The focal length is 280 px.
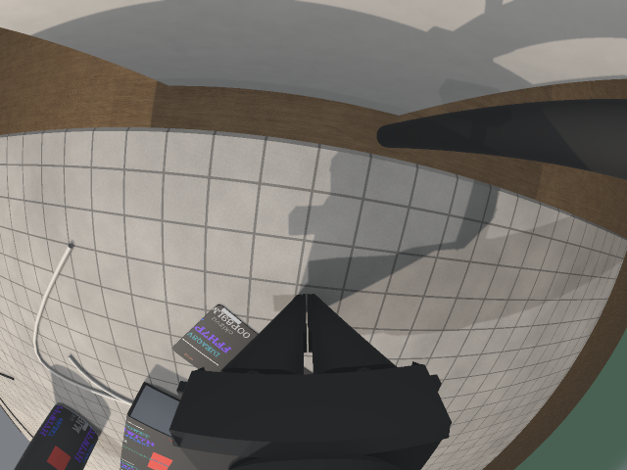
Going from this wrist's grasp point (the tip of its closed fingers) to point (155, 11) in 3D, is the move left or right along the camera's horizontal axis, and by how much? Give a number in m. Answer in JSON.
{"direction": "left", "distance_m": 0.239}

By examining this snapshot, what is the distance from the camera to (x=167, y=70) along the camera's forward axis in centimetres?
65.2

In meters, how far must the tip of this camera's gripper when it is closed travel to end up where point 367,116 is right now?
0.986

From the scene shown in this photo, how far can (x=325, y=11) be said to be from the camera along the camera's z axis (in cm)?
28.9

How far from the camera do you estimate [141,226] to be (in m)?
0.126

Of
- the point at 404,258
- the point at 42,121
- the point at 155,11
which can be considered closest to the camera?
the point at 404,258

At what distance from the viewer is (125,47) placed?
0.412 m

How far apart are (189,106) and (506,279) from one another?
1110mm

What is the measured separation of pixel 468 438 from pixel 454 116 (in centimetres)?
54.9

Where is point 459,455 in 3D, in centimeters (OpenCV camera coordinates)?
(18.6, 28.0, 23.6)

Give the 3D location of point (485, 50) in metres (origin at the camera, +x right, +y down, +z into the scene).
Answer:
(0.243, -0.261, 0.275)

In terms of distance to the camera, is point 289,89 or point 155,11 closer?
point 155,11

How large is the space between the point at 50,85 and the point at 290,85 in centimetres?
127.0

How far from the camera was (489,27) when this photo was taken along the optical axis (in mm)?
216

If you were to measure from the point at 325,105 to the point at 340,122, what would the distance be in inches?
3.43

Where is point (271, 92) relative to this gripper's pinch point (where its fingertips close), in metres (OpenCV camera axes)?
(-0.151, -0.566, 0.781)

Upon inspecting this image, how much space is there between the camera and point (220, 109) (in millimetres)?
930

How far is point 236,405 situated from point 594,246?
0.923 feet

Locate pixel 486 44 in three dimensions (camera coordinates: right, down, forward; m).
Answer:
(0.233, -0.257, 0.258)

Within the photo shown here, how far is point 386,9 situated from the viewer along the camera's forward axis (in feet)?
0.833

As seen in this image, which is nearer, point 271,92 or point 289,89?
point 289,89

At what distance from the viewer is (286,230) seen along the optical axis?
0.430 feet

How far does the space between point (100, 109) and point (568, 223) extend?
56.79 inches

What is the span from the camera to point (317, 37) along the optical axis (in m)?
0.388

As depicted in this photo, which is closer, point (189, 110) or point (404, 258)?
point (404, 258)

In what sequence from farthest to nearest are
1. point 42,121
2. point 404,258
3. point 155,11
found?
point 42,121 → point 155,11 → point 404,258
